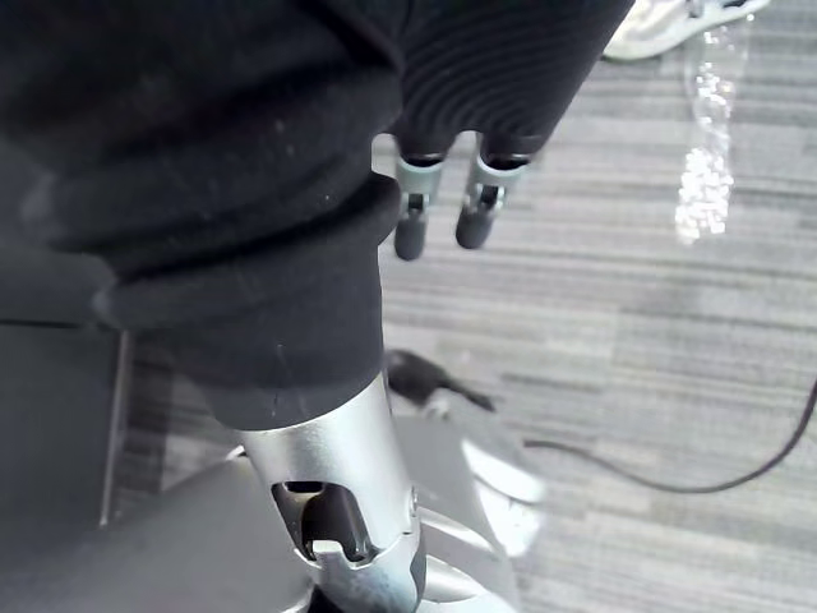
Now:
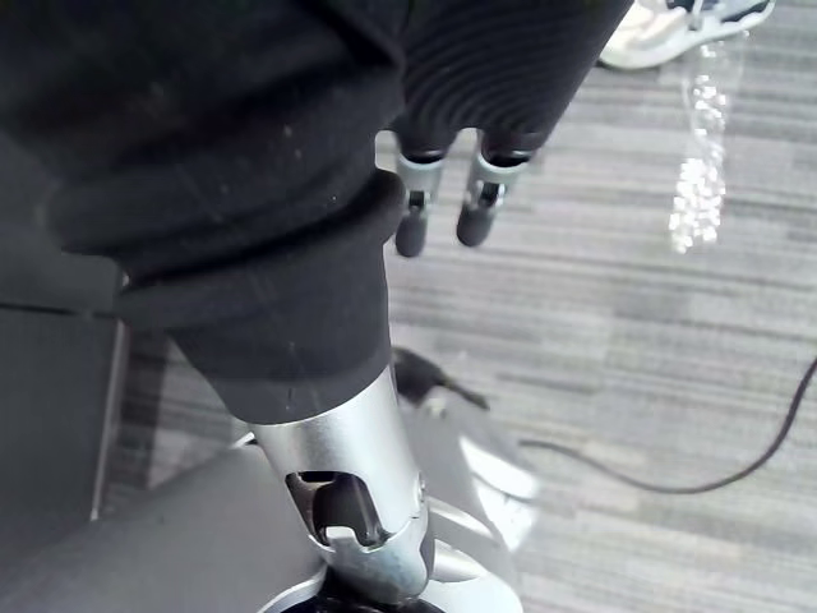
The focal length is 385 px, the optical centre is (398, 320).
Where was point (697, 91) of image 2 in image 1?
[700, 79]
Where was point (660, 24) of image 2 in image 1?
[659, 13]
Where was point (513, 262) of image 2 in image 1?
[515, 260]
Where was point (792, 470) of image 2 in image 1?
[811, 467]
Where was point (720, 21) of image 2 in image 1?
[722, 6]
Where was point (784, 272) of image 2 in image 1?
[797, 262]
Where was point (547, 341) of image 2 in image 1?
[551, 340]
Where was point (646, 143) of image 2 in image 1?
[649, 134]
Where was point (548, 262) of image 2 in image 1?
[550, 259]
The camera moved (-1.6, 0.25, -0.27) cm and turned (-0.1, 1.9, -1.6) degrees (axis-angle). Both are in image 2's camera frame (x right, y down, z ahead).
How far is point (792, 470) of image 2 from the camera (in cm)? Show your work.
Same point in image 1: (811, 467)
Lens distortion: too large to triangulate
Depth by eye ≈ 49.3 cm
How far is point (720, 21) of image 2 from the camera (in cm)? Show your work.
Same point in image 1: (722, 6)
Lens distortion: too large to triangulate
Depth by eye ≈ 50.3 cm
